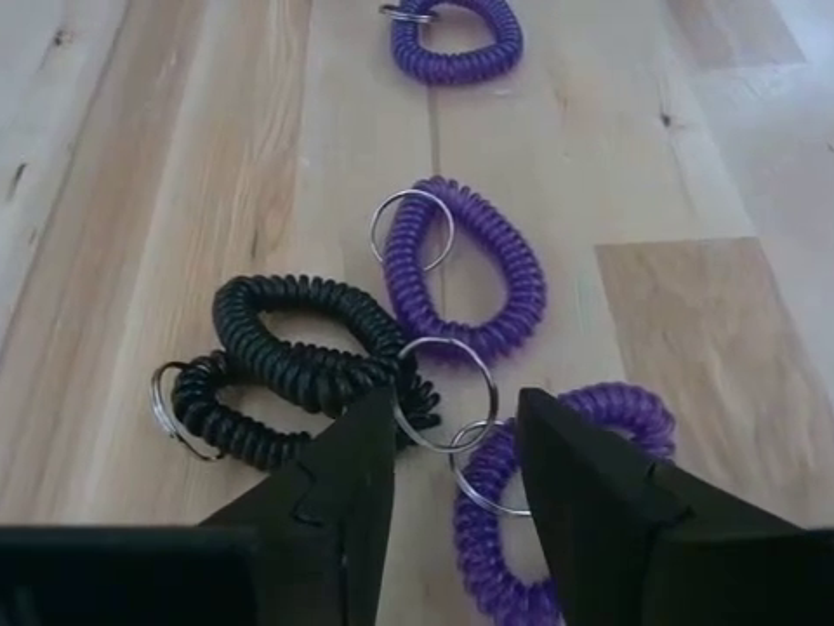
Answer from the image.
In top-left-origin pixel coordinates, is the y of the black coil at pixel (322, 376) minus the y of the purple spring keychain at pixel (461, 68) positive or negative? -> Positive
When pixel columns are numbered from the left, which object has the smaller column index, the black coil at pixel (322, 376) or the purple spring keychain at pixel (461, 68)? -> The black coil
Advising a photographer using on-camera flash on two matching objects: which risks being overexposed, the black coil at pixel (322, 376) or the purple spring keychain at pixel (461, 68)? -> The black coil
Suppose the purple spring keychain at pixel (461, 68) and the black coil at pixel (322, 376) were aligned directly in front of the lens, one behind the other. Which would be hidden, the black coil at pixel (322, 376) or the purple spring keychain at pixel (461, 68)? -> The purple spring keychain
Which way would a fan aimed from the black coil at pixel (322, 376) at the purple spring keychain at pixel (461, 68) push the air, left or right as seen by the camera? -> Right
